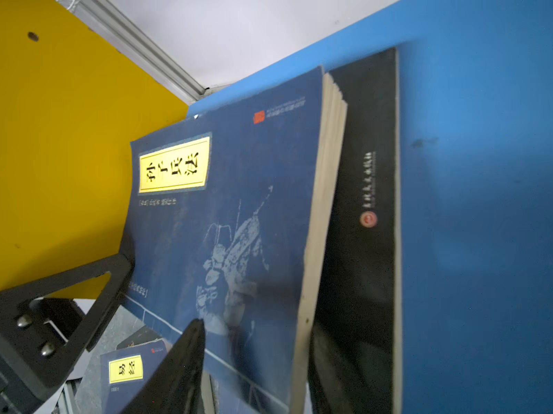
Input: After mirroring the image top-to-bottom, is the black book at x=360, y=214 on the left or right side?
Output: Right.
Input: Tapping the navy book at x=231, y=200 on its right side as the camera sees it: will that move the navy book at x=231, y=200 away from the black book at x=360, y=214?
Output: Yes.
